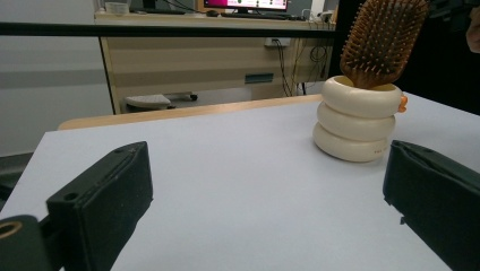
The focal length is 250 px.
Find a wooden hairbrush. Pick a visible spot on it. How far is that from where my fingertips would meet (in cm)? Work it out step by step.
Where the fingertips would meet: pixel (261, 151), depth: about 11.4 cm
Wooden hairbrush: pixel (388, 20), depth: about 32.0 cm
Ahead = object depth - fingertip depth = 32.0 - 11.4 = 20.6 cm
Right of the fingertips: about 18.5 cm
Down from the fingertips: about -15.9 cm
Distance = sqrt(ahead^2 + right^2 + down^2) = sqrt(20.6^2 + 18.5^2 + (-15.9)^2) = 31.9 cm
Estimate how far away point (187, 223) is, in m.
0.23
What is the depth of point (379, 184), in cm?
29.3
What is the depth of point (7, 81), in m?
1.09
